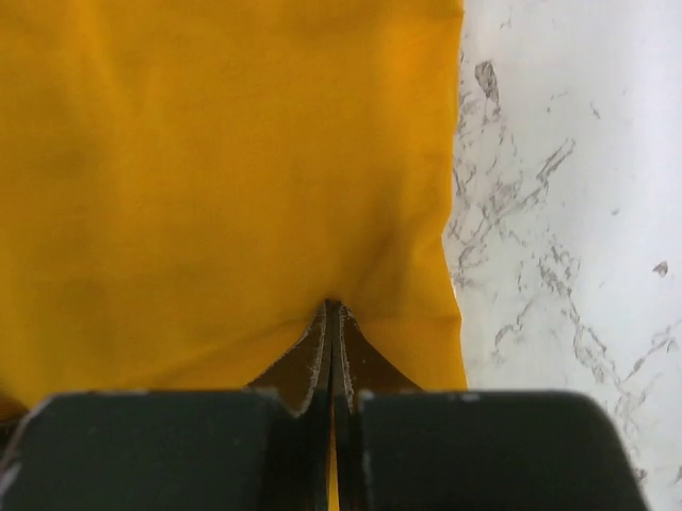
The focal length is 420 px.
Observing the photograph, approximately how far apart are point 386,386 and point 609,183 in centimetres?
12.7

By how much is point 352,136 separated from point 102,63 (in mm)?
89

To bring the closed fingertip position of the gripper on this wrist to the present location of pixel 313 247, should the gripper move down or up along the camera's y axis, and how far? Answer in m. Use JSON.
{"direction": "up", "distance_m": 0.024}

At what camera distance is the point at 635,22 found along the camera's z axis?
14.8cm

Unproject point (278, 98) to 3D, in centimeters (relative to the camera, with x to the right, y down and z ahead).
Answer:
(-2.1, -5.5, 14.4)

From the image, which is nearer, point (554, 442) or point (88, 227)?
point (554, 442)

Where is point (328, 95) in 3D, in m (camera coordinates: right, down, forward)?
(-0.004, -0.056, 0.144)

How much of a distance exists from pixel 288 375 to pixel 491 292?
10.0 cm

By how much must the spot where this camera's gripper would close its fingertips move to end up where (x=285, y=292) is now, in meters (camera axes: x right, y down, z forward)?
(-0.017, -0.008, 0.000)

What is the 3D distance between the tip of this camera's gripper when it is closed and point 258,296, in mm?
28

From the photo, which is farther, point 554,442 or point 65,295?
point 65,295

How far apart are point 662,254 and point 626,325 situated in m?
0.029

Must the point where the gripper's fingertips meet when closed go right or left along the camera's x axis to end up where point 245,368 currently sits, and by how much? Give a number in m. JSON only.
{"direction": "left", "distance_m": 0.032}

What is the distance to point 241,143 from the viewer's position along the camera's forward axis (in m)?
0.144

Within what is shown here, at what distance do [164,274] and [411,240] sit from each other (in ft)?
0.288

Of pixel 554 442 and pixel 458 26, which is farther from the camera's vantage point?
pixel 458 26

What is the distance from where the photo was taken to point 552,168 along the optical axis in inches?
6.03

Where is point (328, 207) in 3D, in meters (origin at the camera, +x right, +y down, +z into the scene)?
(-0.004, -0.017, 0.147)

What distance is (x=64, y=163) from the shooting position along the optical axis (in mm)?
143

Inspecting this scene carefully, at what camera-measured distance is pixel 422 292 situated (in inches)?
5.77

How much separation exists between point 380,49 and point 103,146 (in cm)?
10.1

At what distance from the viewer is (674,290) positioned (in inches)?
6.06

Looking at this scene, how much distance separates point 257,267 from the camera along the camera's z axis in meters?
0.148

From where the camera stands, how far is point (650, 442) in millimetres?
159

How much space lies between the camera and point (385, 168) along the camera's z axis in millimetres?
145
